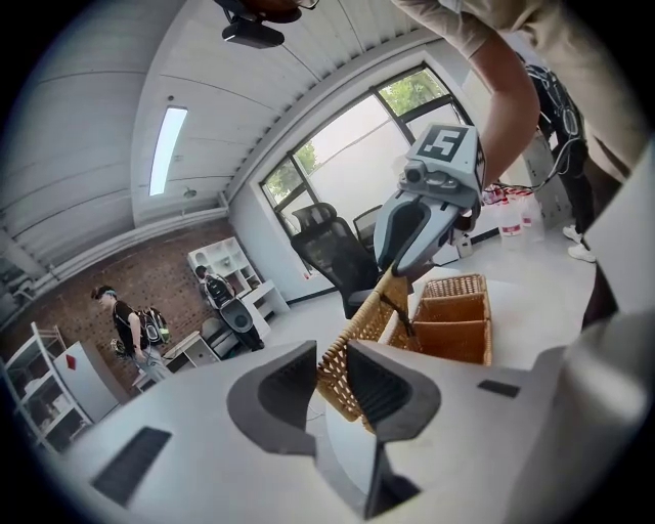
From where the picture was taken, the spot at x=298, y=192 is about 266 cm away.
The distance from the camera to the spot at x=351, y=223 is 256 cm.
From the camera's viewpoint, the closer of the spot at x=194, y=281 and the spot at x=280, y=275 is the spot at x=194, y=281.
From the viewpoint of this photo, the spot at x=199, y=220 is 249 cm away.
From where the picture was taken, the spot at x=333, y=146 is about 212 cm away.
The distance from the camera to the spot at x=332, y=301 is 253 cm.
